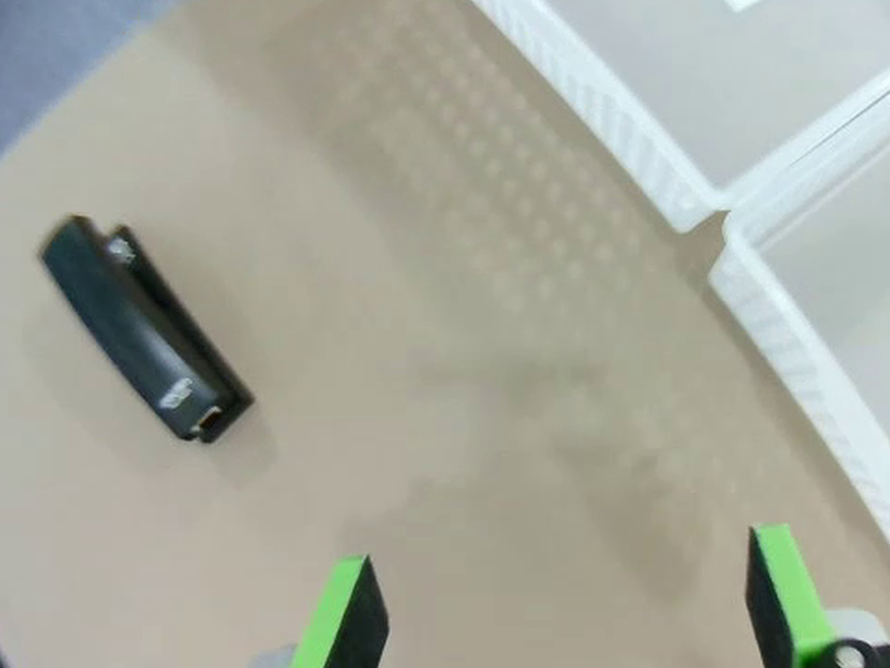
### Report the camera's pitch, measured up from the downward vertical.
~11°

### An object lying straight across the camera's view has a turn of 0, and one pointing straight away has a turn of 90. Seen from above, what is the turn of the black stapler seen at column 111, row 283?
~48°

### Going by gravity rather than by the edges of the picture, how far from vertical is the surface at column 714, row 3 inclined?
~90°

